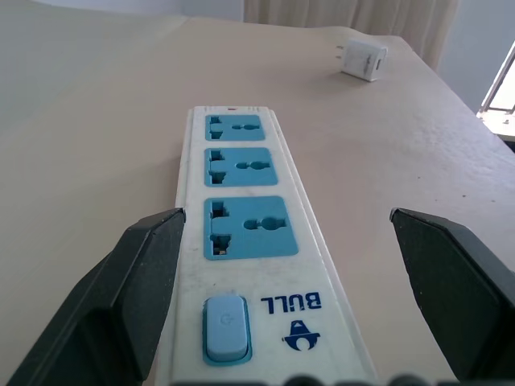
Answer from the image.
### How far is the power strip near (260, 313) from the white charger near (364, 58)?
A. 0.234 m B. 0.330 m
B

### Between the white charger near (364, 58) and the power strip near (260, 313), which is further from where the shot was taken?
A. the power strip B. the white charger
B

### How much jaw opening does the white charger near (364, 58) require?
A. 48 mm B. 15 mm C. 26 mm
A

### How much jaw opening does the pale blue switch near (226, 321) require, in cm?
1.1 cm

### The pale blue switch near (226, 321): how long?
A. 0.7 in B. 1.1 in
A

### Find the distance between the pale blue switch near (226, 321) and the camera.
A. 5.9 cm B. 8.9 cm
B

